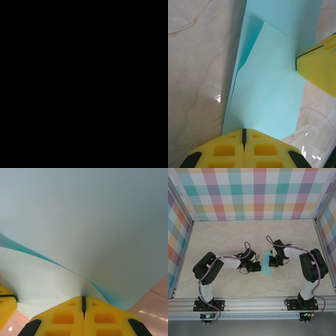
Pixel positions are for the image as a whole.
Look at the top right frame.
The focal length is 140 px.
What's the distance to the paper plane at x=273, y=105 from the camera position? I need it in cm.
11 cm

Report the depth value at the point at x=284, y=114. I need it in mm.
125 mm

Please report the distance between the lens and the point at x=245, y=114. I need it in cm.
9 cm

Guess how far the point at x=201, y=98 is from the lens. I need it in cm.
7 cm

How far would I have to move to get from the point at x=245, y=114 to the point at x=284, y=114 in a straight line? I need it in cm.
5 cm

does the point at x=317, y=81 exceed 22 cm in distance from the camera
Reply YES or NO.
NO

